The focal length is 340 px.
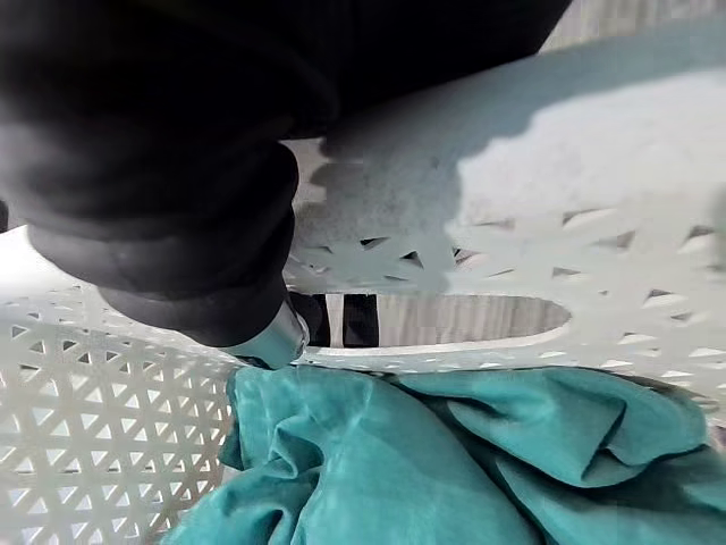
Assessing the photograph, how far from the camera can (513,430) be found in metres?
0.114

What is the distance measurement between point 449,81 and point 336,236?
3.4 centimetres

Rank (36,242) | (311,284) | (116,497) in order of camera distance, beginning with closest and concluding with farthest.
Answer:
1. (36,242)
2. (311,284)
3. (116,497)

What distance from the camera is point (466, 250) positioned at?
0.063m

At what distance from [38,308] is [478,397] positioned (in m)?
0.174

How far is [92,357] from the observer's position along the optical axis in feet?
0.540

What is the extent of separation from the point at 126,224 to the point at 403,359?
101 mm

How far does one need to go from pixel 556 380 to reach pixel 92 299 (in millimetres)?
160

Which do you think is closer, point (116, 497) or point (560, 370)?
point (560, 370)

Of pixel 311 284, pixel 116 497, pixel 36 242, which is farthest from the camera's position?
pixel 116 497

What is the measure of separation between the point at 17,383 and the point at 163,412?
6.6 cm

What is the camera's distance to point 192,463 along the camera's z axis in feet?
0.657

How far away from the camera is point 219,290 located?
6.0 cm

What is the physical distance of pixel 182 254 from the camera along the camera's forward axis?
2.00 inches

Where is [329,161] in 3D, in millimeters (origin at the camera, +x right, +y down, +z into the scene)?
(-4, -22, 61)

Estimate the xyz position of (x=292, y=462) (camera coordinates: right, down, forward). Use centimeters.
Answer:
(-2.6, 7.3, 14.5)

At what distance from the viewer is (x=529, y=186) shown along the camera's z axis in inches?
1.98

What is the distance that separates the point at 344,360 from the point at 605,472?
9.0 centimetres

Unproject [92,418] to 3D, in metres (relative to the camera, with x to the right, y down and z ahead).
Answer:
(-0.124, 0.062, 0.164)

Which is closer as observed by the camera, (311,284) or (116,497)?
(311,284)

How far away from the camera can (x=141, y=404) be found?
0.593 ft

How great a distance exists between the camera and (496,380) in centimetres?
12.0

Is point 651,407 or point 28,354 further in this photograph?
point 28,354
